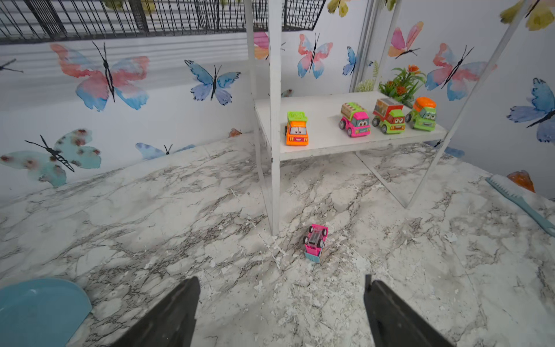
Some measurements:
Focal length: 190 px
Query: The little pink plastic toy truck near (315, 244), left or right of the fingertips, and how much (meters)? No need to be exact.
Result: The off-center distance of the little pink plastic toy truck near (315, 244) from the gripper centerline is 0.06 m right.
Query: how much further forward from the gripper tips to the little pink plastic toy truck near (315, 244)
In meters, please. No need to be exact.
Result: To be level with the little pink plastic toy truck near (315, 244), the gripper must still advance 0.17 m.
